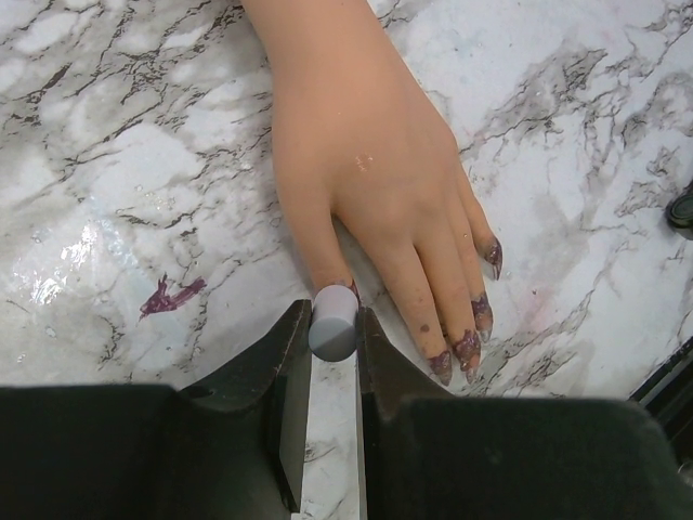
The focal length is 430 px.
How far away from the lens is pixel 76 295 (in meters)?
0.164

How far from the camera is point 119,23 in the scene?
16.6 centimetres

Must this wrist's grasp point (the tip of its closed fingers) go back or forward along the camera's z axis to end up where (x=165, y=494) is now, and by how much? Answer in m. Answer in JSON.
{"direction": "back", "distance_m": 0.109}

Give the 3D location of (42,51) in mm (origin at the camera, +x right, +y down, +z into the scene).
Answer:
(-115, -80, 158)

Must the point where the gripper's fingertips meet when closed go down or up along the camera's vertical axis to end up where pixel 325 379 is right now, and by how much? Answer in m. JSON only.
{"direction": "down", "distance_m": 0.036}

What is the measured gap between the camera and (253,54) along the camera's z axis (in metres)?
0.185

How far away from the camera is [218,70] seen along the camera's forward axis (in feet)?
0.591

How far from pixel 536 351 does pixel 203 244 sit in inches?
7.73

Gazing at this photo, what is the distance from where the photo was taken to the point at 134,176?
17.0cm

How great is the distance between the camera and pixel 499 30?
232 millimetres

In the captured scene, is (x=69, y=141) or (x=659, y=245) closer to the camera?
(x=69, y=141)

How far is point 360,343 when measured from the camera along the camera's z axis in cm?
10.5

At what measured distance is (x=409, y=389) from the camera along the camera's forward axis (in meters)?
0.077

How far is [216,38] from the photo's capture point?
17.9cm

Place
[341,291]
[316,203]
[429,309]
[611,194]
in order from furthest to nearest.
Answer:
1. [611,194]
2. [429,309]
3. [316,203]
4. [341,291]

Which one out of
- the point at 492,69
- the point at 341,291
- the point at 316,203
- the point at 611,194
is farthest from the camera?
the point at 611,194

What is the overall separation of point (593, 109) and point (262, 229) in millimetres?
218

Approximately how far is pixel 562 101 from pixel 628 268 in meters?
0.117

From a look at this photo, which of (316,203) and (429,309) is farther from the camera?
(429,309)

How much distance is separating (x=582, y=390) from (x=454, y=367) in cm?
10.0

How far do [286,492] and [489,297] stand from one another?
17.4 centimetres

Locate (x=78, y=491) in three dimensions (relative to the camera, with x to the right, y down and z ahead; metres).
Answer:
(-0.019, 0.016, 0.029)

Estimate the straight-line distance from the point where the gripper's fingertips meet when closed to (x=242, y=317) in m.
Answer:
0.057

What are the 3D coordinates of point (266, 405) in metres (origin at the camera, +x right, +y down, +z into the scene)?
(-0.014, 0.023, 0.070)

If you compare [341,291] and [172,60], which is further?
[172,60]

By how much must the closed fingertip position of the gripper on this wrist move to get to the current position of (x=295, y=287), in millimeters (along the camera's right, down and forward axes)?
(-19, -8, 47)

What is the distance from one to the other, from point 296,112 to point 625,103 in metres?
0.229
